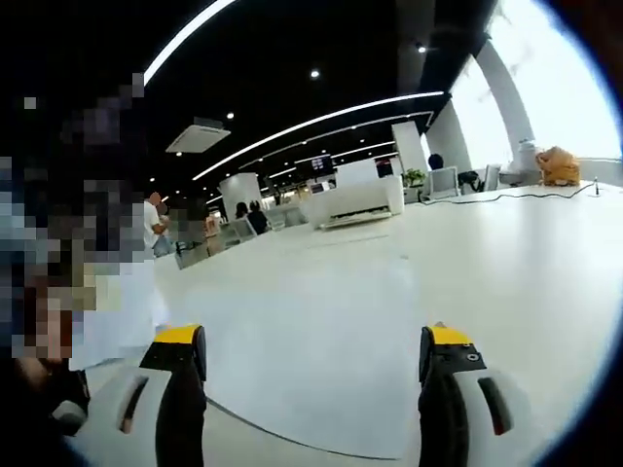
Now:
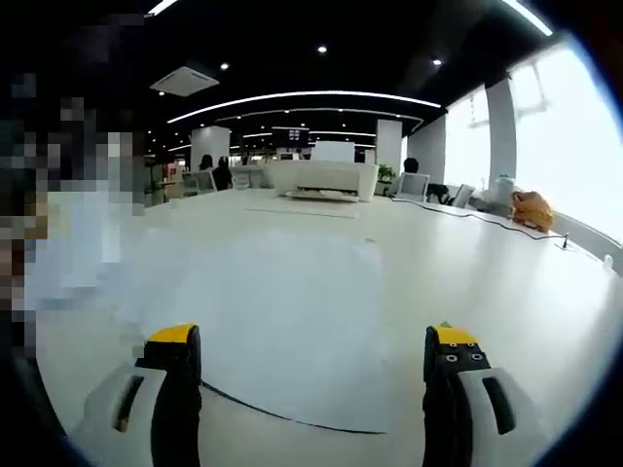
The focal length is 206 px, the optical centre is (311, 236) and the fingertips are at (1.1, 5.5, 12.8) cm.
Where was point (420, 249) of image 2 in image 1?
[454, 251]
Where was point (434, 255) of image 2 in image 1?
[471, 250]
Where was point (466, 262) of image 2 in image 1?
[507, 247]
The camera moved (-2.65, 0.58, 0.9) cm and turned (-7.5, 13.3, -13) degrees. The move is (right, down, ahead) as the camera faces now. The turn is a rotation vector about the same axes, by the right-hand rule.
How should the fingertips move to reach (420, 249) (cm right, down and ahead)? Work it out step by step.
In image 1: (454, 251)
Lens distortion: too large to triangulate
Estimated depth ≈ 29.5 cm
Right of the camera ≈ 17.2 cm
Down from the camera ≈ 2.0 cm
Offset = (right, down, depth) − fingertips = (17.2, 2.0, 29.5) − (1.1, 5.5, 12.8) = (16.1, -3.5, 16.7) cm
Between the fingers? no
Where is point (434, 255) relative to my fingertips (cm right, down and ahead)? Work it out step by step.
In image 1: (471, 250)
Lens distortion: too large to triangulate
Estimated depth ≈ 27.2 cm
Right of the camera ≈ 18.7 cm
Down from the camera ≈ 2.8 cm
Offset = (right, down, depth) − fingertips = (18.7, 2.8, 27.2) − (1.1, 5.5, 12.8) = (17.6, -2.7, 14.4) cm
Between the fingers? no
